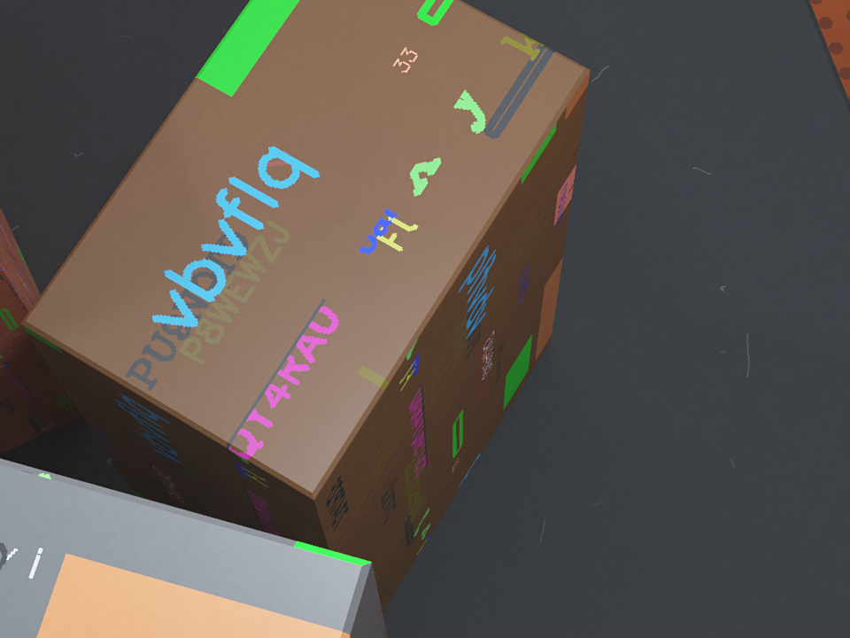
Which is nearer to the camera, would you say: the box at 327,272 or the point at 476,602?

the box at 327,272

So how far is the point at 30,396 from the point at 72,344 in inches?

5.5 inches

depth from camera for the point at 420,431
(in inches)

15.4 inches

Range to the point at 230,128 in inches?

13.8 inches

